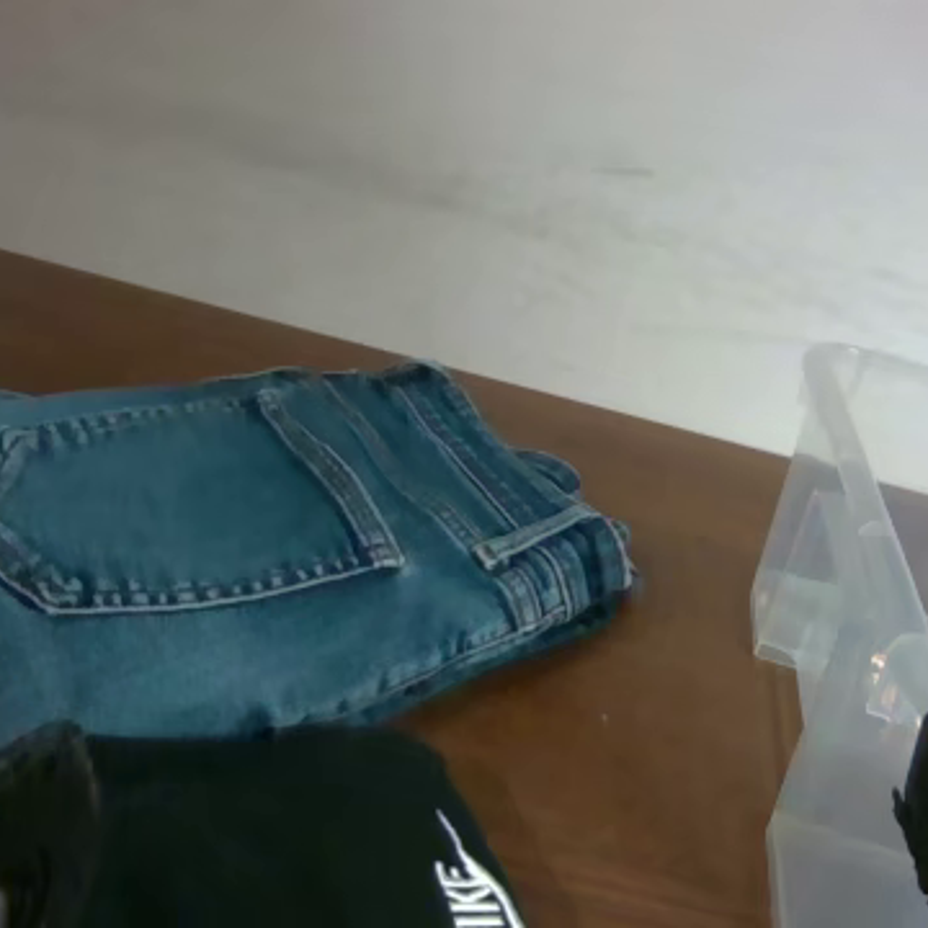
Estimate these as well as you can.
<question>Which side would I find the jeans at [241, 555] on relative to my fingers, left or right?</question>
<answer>Left</answer>
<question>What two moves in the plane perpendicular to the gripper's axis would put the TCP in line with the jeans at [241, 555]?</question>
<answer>10.1 centimeters to the left / 9.5 centimeters down</answer>
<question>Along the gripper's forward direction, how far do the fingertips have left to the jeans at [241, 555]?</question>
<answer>19.5 centimeters</answer>
